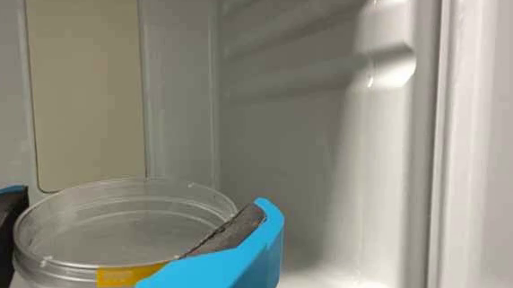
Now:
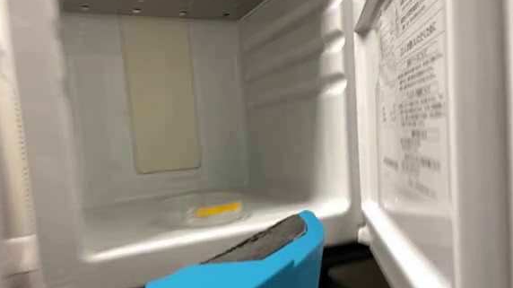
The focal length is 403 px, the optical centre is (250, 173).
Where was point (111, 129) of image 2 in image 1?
[1, 120]
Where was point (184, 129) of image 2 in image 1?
[123, 127]
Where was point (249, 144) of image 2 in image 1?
[223, 155]
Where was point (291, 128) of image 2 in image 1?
[290, 139]
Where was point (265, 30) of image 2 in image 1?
out of view
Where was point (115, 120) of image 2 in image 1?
[8, 106]
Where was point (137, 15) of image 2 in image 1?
out of view
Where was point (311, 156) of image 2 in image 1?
[326, 192]
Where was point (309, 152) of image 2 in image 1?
[323, 185]
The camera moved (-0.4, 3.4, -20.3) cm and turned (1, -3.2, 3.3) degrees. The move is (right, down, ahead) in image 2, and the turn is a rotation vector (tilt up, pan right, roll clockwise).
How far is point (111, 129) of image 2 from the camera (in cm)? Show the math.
Match in image 1: (1, 120)
Lens distortion: small
Corrected for the turn = (1, 120) rotated by (-1, 3.2, -3.3) degrees = (29, 142)
Shift in x = 29 − 111 = -82 px
Pixels from centre = 29 − 250 = -221 px
Depth = (focal length × move right − pixels from centre × move ahead) ÷ shift = (403 × (-0.4) − (-221) × (-20.3)) ÷ (-82) = (-161.2 − 4486.3) ÷ (-82) = -4647.5 ÷ (-82) = 56.7 cm
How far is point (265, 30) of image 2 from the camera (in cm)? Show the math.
Match in image 1: out of view, so can't triangulate
Estimated depth ≈ 54.8 cm
